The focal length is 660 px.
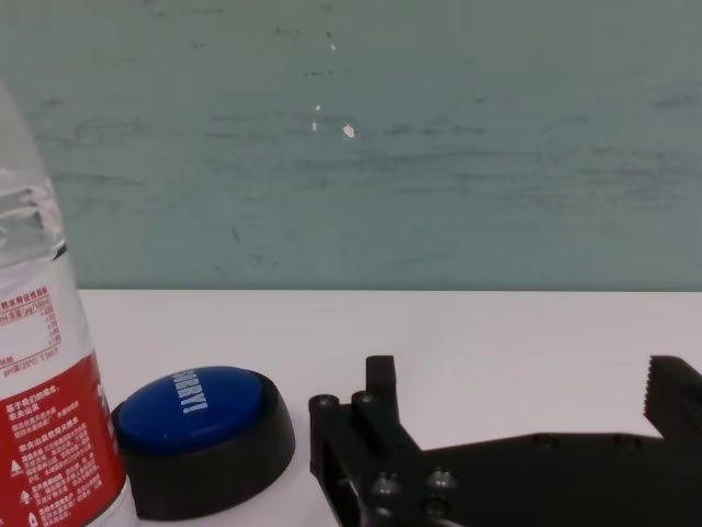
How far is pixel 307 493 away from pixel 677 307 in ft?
0.910

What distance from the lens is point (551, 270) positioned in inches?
18.73

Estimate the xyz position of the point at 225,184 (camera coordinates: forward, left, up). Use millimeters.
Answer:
(523, 107, 69)

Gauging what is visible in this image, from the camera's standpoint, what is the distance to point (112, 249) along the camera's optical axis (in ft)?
1.885

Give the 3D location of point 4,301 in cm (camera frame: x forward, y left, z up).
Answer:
(19.5, 10.4, -0.8)

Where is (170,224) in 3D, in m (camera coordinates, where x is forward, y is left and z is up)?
(0.550, 0.157, 0.040)

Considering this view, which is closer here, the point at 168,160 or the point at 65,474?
the point at 65,474

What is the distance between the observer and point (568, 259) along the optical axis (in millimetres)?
469

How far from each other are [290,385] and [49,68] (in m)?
0.339

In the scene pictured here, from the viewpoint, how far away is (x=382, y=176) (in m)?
0.485

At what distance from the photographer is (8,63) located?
21.21 inches

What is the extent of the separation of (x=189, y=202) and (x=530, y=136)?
270 mm

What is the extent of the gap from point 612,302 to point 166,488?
311 mm

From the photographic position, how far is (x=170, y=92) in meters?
0.509

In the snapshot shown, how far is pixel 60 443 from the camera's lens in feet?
0.697

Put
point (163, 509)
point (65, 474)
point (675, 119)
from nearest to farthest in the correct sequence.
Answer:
1. point (65, 474)
2. point (163, 509)
3. point (675, 119)

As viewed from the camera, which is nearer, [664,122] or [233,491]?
[233,491]

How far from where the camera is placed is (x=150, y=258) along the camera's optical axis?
1.861ft

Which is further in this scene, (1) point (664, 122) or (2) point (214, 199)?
(2) point (214, 199)

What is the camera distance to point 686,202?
1.429ft

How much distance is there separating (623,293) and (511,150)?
0.125 m

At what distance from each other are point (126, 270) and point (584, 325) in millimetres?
380

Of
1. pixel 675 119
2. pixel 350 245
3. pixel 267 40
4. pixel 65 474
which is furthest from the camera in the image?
pixel 350 245
